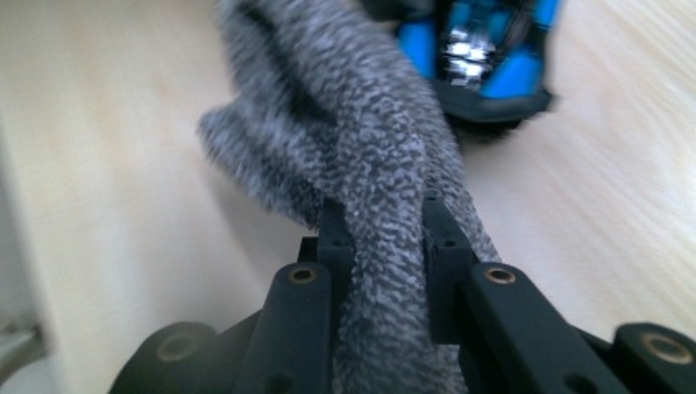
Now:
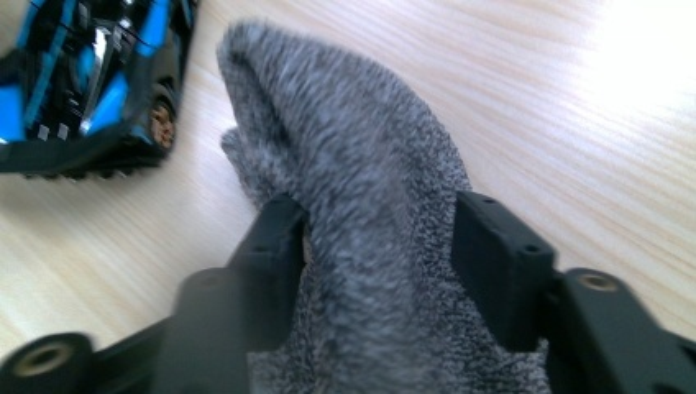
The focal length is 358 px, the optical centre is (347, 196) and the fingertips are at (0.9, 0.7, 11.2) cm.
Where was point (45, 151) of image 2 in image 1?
[459, 98]
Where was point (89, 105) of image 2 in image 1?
[499, 66]
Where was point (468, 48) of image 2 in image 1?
out of view
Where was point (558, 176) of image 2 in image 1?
out of view
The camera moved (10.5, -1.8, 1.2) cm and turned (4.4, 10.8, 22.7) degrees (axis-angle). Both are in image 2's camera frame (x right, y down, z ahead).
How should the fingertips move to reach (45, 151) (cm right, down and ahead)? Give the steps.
Same point in image 1: (459, 98)
Lens distortion: small
With the camera's turn undone = (459, 98) rotated by (-4.4, -10.8, -22.7) degrees = (350, 108)
Parallax in x = 350 - 45 = 305 px
Pixels from centre = 350 - 347 = 3 px
Depth = (focal length × move right - pixels from centre × move ahead) / parallax = (358 × 10.5 - 3 × 1.2) / 305 = (3759 - 3.6) / 305 = 3755.4 / 305 = 12.3 cm
Right of the camera = (x - centre x) × depth / focal length = (45 - 347) × 12.3 / 358 = -10.4 cm
Down from the camera = (y - centre y) × depth / focal length = (151 - 196) × 12.3 / 358 = -1.5 cm
Offset = (right, down, depth) - fingertips = (-10.4, -1.5, 12.3) - (0.9, 0.7, 11.2) = (-11.3, -2.2, 1.1) cm
Between the fingers? no
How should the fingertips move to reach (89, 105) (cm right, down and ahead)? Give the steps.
Same point in image 1: (499, 66)
Lens distortion: small
With the camera's turn undone = (499, 66) rotated by (-4.4, -10.8, -22.7) degrees = (372, 69)
Parallax in x = 372 - 89 = 283 px
Pixels from centre = 372 - 347 = 25 px
Depth = (focal length × move right - pixels from centre × move ahead) / parallax = (358 × 10.5 - 25 × 1.2) / 283 = (3759 - 30) / 283 = 3729 / 283 = 13.2 cm
Right of the camera = (x - centre x) × depth / focal length = (89 - 347) × 13.2 / 358 = -9.5 cm
Down from the camera = (y - centre y) × depth / focal length = (105 - 196) × 13.2 / 358 = -3.4 cm
Offset = (right, down, depth) - fingertips = (-9.5, -3.4, 13.2) - (0.9, 0.7, 11.2) = (-10.4, -4.1, 2.0) cm
Between the fingers? no
